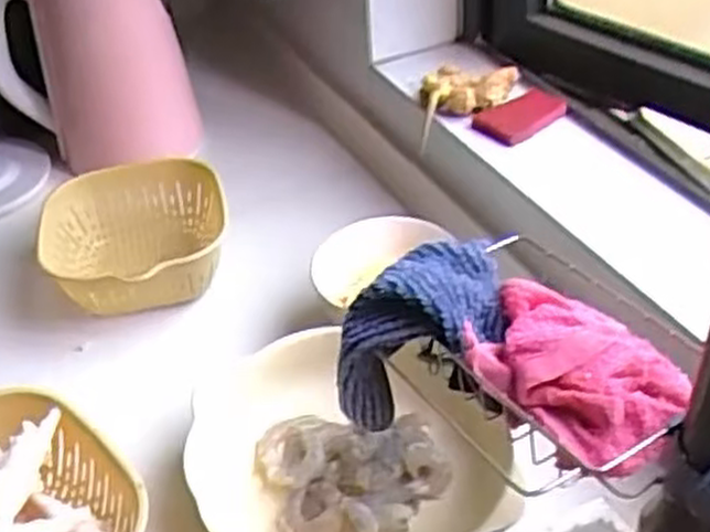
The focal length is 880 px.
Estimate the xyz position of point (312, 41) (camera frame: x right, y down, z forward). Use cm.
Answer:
(-6.2, -32.6, 128.4)

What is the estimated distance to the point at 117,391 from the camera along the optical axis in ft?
2.621

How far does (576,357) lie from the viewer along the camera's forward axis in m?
0.490

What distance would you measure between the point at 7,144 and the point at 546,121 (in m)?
0.598

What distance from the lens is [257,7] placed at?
1.206 metres

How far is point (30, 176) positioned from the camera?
990 millimetres

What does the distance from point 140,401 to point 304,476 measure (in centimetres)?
21.9

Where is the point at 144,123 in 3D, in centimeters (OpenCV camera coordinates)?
(-25.6, -17.4, 107.9)

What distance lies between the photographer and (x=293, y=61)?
3.391 feet

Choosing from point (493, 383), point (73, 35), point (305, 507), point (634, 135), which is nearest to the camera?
point (493, 383)

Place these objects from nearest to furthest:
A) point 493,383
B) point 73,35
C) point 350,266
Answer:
point 493,383 < point 350,266 < point 73,35

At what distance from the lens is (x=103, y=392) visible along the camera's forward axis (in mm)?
799

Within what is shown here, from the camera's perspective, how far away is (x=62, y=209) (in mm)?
865

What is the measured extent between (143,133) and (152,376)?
1.310 feet

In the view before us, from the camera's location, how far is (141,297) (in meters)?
0.766

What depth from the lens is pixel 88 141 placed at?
1.109 m

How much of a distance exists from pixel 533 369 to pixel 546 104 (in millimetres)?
424

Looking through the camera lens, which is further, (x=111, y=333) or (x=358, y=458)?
(x=111, y=333)

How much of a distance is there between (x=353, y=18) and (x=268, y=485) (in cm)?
77.3

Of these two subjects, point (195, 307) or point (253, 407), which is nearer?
point (253, 407)

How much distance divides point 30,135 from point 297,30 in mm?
411

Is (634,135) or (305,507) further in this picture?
(634,135)

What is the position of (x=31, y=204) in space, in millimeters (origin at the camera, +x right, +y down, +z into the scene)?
(-347, -66, 949)
